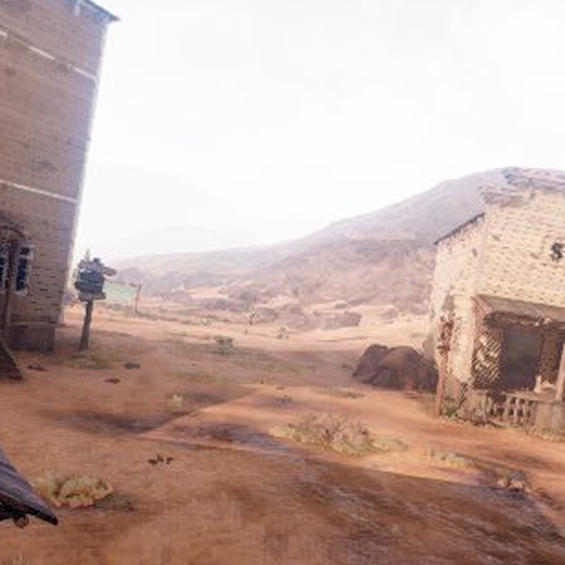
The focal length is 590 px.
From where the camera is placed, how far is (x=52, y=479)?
27.4 ft

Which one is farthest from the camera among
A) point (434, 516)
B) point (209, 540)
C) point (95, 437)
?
point (95, 437)

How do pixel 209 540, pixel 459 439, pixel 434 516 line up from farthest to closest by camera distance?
1. pixel 459 439
2. pixel 434 516
3. pixel 209 540

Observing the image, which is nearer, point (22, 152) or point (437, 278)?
point (22, 152)

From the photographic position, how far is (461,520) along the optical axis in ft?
29.1

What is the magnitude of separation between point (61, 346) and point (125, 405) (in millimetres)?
8849

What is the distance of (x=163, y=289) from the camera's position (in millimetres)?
68055

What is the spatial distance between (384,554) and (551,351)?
1539cm

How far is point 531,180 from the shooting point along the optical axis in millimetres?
20209

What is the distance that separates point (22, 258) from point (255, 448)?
1138cm

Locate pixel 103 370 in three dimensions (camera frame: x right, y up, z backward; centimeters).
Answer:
(-519, -270, -1857)

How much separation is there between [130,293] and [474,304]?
27.3 metres

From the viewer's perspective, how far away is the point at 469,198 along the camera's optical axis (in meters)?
69.5

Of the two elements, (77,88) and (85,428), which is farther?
(77,88)

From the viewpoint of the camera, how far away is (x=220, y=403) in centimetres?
1587

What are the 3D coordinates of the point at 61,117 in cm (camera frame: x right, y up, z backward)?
(-660, 501, -1973)

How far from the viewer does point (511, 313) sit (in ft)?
60.8

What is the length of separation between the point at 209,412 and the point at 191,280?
55.5 metres

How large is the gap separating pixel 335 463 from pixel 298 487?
176 cm

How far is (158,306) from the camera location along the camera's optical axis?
59164 mm

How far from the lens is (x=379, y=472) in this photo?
1094 centimetres

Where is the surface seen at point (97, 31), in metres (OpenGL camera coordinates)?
(-5.68, 7.96, -20.43)

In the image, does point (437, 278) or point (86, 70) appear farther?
point (437, 278)
